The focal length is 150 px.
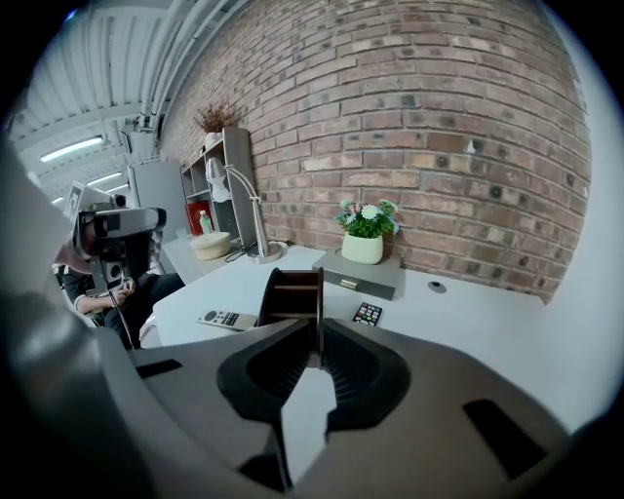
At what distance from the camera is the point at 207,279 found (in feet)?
1.524

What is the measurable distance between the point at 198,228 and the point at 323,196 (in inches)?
44.44

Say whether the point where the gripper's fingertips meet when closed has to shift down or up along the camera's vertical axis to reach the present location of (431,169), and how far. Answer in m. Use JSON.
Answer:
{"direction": "up", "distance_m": 0.271}

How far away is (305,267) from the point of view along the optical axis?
0.519 metres

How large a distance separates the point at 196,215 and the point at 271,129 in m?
0.964

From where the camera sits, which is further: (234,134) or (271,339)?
(234,134)

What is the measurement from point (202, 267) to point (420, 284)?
863 millimetres

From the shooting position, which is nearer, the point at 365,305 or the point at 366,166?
the point at 365,305

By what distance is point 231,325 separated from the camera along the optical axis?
27.5 cm

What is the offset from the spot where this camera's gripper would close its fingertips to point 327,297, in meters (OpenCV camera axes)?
(0.034, 0.079, 0.271)

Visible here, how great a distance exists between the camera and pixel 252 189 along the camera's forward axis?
480 millimetres

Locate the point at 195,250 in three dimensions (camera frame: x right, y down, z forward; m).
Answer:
(-0.619, 0.016, 0.633)

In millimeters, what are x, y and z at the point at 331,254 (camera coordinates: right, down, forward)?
(48, 24, 490)

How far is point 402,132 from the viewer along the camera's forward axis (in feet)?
1.041

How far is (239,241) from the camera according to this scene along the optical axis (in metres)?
0.857

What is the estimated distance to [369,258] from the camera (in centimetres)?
41.3

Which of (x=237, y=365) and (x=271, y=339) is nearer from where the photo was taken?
(x=237, y=365)

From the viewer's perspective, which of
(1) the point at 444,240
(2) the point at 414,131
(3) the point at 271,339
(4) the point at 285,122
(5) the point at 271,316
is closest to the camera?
(3) the point at 271,339

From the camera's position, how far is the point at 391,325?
0.281 meters

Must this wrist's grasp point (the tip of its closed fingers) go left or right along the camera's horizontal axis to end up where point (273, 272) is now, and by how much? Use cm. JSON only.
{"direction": "left", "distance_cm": 7.8}

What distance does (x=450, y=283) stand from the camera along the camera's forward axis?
369 mm

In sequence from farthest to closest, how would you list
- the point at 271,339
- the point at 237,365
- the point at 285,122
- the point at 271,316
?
1. the point at 285,122
2. the point at 271,316
3. the point at 271,339
4. the point at 237,365

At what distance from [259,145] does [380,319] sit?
81.1 centimetres

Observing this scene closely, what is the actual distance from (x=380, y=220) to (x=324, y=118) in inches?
15.55

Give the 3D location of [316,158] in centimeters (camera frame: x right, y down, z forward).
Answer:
(-0.1, -32.1, 48.4)

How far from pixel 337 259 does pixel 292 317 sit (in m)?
0.274

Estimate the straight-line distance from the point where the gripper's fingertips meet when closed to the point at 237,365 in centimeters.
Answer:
6.4
